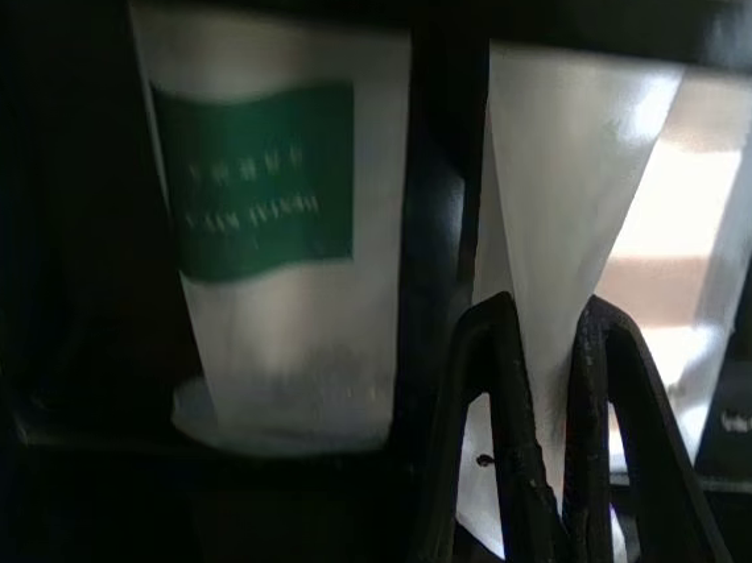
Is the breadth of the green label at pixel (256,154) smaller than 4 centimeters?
Yes
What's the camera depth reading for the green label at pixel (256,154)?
Roughly 11 centimeters
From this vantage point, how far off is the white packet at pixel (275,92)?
Roughly 11 centimeters
